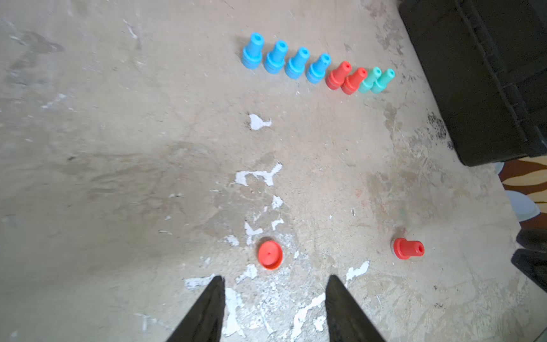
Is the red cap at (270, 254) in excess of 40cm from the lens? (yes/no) No.
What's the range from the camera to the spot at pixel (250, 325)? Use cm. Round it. Somewhere near 21cm.
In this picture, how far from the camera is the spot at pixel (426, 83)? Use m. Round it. Its depth is about 0.46m.
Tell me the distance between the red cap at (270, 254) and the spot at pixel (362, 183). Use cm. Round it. It's about 17cm.
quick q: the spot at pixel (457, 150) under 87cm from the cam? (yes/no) Yes.
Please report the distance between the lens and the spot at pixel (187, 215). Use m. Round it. Approximately 0.21m.
